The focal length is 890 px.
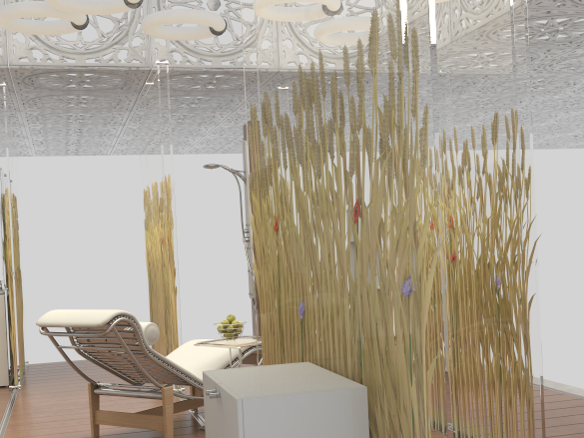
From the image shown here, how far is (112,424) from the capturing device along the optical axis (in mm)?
5331

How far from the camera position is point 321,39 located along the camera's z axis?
269cm

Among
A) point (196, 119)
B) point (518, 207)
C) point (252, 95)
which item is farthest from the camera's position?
point (196, 119)

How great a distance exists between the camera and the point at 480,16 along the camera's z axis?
437 cm

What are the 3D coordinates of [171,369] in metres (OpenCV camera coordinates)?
(-0.70, 0.88, 5.14)

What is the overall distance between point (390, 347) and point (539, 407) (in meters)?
2.13

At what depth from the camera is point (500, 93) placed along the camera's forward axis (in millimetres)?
4195

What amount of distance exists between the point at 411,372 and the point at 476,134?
8.46 feet

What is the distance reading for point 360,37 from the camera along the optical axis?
7.71ft

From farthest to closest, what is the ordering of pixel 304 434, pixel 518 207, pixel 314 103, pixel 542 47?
pixel 542 47, pixel 518 207, pixel 314 103, pixel 304 434

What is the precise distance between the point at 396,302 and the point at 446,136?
278 cm

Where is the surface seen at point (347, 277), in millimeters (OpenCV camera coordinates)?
(161, 169, 2530)

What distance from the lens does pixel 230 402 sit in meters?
2.39

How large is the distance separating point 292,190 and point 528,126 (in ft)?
4.97

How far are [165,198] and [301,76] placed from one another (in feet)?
13.6

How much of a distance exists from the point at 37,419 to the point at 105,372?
7.38 ft

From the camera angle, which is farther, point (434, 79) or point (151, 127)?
point (151, 127)

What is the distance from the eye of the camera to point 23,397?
714 centimetres

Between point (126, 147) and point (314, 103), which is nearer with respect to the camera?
point (314, 103)

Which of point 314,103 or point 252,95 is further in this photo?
point 252,95

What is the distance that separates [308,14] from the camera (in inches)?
111

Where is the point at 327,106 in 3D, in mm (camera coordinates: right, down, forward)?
(108, -336, 2659)

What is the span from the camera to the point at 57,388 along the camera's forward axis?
753 cm
